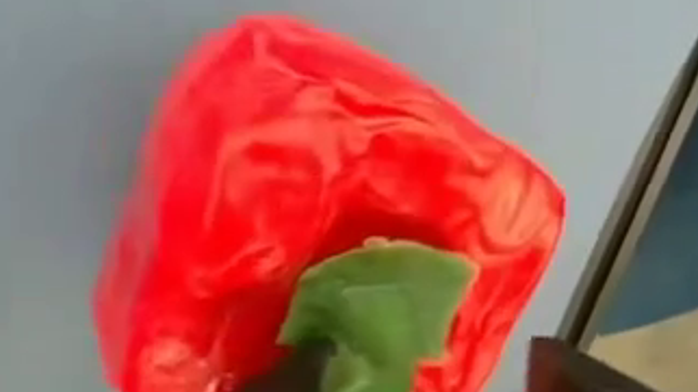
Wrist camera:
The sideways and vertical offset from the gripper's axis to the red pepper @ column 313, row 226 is 0.7 inches to the left and 1.0 inches up.
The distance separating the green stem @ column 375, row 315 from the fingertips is 0.7 inches.
